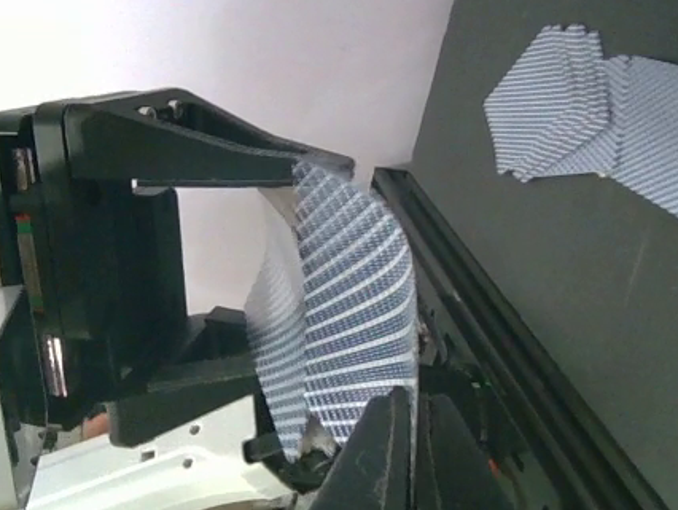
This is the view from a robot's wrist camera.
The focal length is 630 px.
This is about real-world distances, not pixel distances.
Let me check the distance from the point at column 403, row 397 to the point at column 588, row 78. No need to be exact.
303 millimetres
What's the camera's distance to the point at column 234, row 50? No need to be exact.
567 millimetres
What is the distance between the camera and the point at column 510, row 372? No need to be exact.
391 millimetres
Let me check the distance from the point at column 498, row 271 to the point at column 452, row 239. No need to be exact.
77 millimetres
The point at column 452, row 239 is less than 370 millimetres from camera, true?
no
